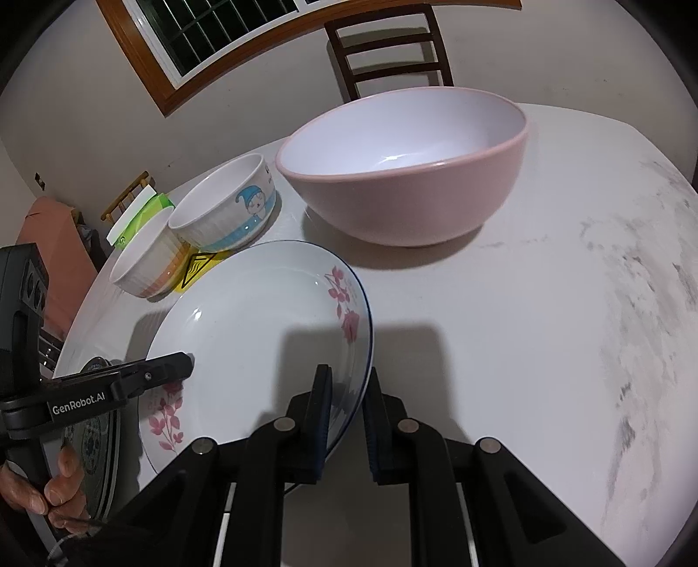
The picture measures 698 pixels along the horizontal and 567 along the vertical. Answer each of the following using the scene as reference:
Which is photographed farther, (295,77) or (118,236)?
(295,77)

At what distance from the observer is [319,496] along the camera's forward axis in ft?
0.348

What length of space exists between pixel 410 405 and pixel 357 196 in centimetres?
9.8

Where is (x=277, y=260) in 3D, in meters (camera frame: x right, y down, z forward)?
(-0.046, -0.028, 0.177)

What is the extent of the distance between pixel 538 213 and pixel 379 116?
146mm

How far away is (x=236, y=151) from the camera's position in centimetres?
102.2

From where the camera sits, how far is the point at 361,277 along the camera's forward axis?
176 millimetres

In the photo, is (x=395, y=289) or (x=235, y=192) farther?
(x=235, y=192)

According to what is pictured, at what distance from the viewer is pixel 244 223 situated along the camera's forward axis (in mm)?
215

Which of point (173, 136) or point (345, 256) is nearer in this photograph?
point (345, 256)

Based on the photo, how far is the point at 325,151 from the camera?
0.174 m

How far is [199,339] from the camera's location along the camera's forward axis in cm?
18.3

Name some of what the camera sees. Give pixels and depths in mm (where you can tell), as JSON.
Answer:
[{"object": "big pink bowl", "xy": [405, 183], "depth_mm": 90}, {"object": "dark wooden chair", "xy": [388, 47]}]

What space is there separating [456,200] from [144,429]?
0.221m

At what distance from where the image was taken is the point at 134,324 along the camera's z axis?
0.859 feet

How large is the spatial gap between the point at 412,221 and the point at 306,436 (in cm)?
9.7

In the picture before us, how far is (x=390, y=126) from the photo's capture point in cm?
18.3

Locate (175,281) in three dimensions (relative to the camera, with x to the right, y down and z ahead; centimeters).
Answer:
(-19.1, -2.2, 25.9)
